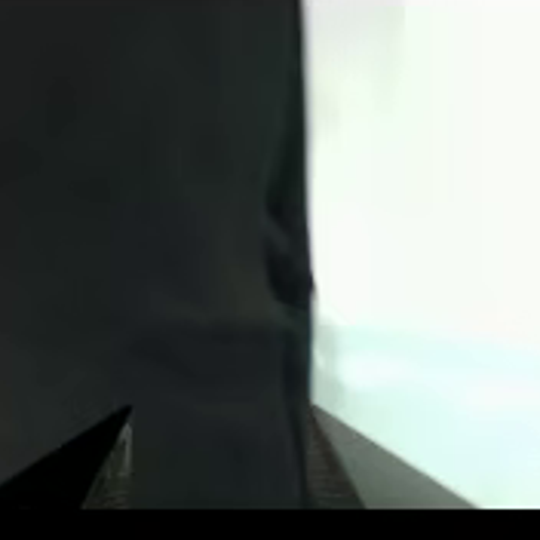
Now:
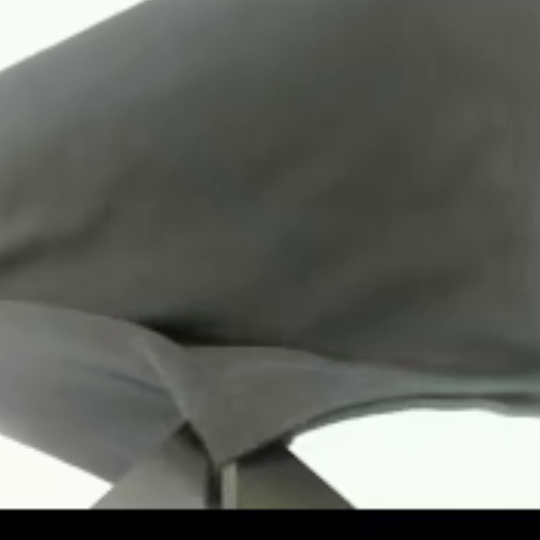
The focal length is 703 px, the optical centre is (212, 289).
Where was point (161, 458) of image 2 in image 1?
on the gripper
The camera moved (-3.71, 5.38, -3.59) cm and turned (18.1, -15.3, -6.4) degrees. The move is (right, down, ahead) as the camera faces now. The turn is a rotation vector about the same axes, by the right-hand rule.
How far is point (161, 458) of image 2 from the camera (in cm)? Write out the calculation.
In image 1: it moves with the camera, so can't triangulate
Depth by eye ≈ 15.2 cm
